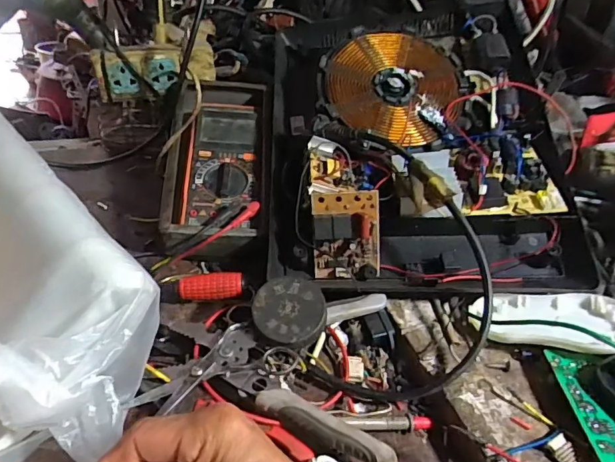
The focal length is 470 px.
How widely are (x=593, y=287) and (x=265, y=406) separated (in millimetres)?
289

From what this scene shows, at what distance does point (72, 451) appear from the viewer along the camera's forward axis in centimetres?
27.7

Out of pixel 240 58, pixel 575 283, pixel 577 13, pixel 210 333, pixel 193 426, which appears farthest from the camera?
pixel 577 13

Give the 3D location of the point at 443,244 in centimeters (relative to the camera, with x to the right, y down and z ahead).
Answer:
(12.5, 1.2, 43.5)

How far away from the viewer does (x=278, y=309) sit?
37.0 centimetres

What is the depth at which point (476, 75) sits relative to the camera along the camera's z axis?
532 millimetres

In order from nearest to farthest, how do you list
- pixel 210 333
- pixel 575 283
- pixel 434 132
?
pixel 210 333 → pixel 575 283 → pixel 434 132

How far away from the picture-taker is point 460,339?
1.280 feet

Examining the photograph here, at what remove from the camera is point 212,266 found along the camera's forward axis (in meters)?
0.463

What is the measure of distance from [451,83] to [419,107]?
0.055m

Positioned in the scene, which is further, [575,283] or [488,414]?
[575,283]

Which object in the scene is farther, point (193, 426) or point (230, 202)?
point (230, 202)

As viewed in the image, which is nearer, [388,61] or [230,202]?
[230,202]

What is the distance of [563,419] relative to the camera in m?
0.334

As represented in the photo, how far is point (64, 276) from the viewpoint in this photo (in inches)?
11.16

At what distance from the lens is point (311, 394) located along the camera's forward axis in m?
0.375

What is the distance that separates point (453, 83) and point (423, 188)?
188 millimetres

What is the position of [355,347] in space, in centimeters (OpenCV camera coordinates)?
(4.1, 9.9, 40.2)

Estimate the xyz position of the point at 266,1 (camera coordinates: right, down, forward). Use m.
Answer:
(-0.059, -0.332, 0.682)

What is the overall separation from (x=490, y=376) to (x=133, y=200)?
416 millimetres

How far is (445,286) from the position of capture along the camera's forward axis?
410 mm

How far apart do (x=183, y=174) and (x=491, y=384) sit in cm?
34.1

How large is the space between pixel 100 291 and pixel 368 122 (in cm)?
31.9
